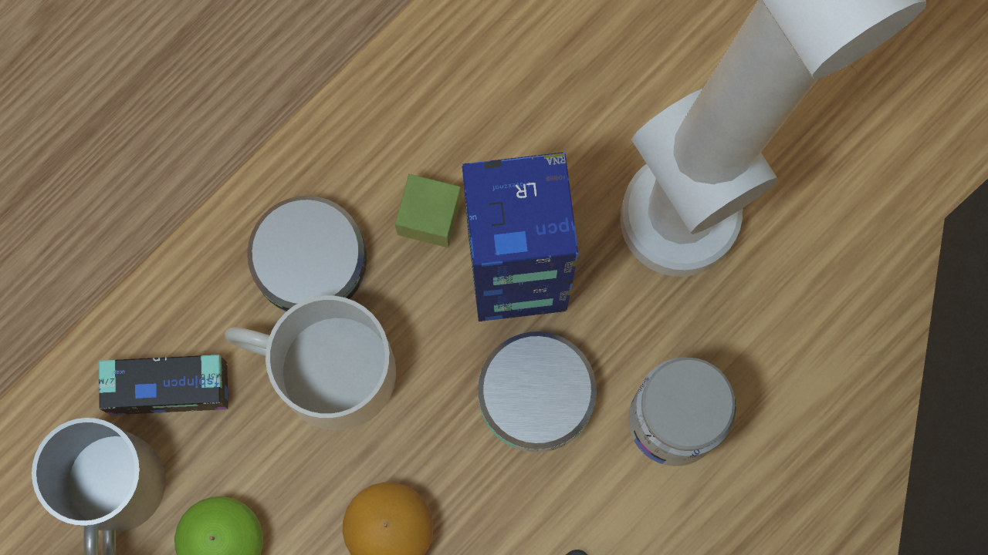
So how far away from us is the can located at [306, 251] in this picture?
Roughly 1.40 m
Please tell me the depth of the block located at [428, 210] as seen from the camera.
Roughly 1.40 m
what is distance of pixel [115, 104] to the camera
Roughly 2.23 m
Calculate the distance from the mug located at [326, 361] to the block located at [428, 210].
Roughly 0.13 m
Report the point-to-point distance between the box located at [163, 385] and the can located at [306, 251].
Roughly 0.14 m
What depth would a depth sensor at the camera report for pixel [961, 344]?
Roughly 1.30 m
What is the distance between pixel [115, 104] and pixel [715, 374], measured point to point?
Roughly 1.13 m
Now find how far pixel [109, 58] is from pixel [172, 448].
Roughly 0.94 m
